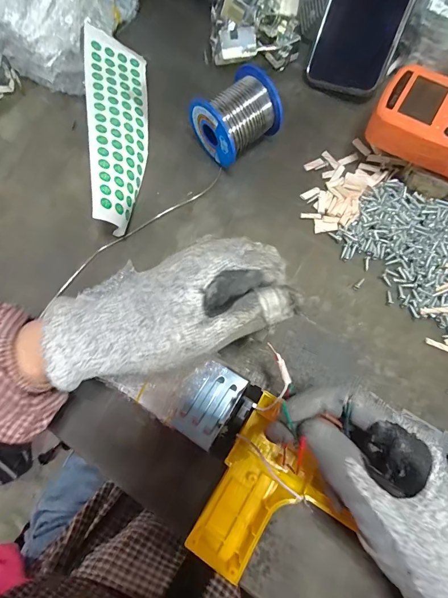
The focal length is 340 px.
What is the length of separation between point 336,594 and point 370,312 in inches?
8.42

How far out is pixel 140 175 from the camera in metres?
0.33

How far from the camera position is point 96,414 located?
277 millimetres

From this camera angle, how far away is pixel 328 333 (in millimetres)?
301

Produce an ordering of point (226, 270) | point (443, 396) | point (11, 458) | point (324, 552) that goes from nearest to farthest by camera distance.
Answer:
point (226, 270)
point (11, 458)
point (324, 552)
point (443, 396)

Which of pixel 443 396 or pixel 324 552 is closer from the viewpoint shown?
pixel 324 552

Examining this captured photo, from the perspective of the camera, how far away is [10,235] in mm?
323

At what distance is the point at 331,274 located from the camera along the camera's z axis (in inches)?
12.34

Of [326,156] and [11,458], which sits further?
[326,156]

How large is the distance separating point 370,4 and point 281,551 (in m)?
0.48

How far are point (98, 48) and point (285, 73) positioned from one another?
19.3 centimetres

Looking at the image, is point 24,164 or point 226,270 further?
point 24,164

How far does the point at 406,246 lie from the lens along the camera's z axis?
31.3cm

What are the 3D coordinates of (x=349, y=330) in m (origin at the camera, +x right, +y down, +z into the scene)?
(0.110, 0.028, 0.300)

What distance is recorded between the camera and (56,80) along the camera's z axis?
35.3 centimetres

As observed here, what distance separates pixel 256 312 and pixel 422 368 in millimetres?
184

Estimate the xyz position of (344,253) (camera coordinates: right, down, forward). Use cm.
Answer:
(11.2, -4.2, 31.6)

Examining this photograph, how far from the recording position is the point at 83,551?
36.4cm

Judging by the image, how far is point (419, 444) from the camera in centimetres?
17.7

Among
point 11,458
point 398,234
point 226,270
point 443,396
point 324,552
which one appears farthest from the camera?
point 398,234

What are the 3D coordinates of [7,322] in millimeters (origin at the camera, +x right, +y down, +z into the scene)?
(-129, 14, 204)

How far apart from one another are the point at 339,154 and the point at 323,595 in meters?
0.37

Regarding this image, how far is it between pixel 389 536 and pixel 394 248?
0.756ft
